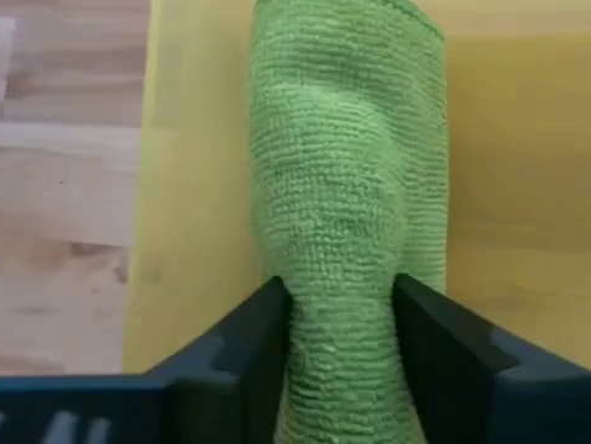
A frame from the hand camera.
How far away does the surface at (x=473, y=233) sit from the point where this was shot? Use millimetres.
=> About 127 mm.
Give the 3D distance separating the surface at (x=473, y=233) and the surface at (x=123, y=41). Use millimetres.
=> About 150 mm.
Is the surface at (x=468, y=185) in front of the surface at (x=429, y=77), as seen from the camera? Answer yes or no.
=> No.
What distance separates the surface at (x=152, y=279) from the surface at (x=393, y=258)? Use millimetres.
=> About 92 mm.
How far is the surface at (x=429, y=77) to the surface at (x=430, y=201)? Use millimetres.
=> About 33 mm.
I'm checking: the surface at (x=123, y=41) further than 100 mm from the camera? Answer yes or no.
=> Yes.
